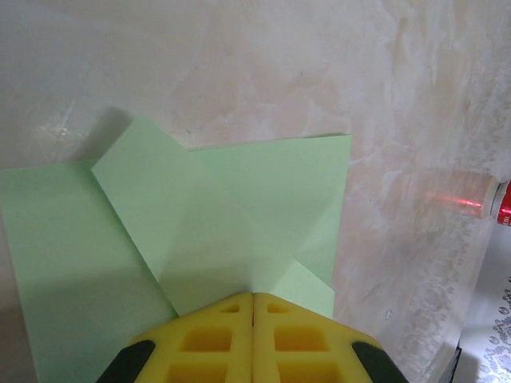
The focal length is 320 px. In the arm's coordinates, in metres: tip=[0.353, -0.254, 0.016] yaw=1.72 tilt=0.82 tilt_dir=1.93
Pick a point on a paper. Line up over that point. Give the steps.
Paper: at (91, 294)
Going straight down, the gripper lands at: (248, 305)
Gap right in the picture ≈ -0.042 m
Gap up in the picture ≈ 0.024 m
Picture right, in the arm's axes = (cos(yaw), sin(yaw)) = (cos(1.72), sin(1.72)) = (-0.149, 0.989)
Picture up, in the arm's axes = (-sin(yaw), cos(yaw)) = (-0.989, -0.149)
Move = gap right · picture right + gap up · picture up = -0.042 · (-0.149, 0.989) + 0.024 · (-0.989, -0.149) = (-0.017, -0.045) m
Target = tip + move = (0.353, -0.254) + (-0.017, -0.045) = (0.336, -0.299) m
Distance to move = √((-0.017)² + (-0.045)²) = 0.048 m
Lined up before the move (within 0.02 m)? 0.048 ≥ 0.02, so no
